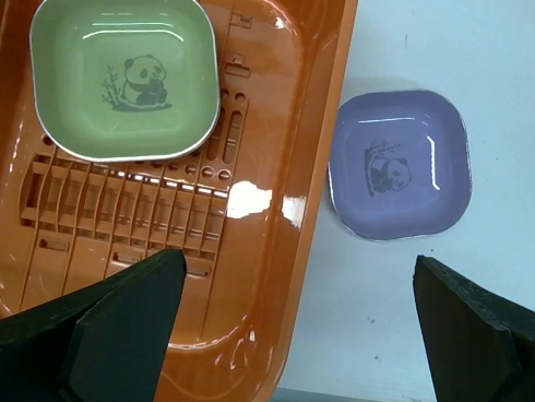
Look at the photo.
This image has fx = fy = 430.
[request] Would lifting the lavender plate near (399, 174) straight up in the picture leave it on the left side of the image?
[reply] no
[request] If this photo were rotated a quarter turn clockwise, which part would the lavender plate near (399, 174) end up in, bottom or top?
[reply] bottom
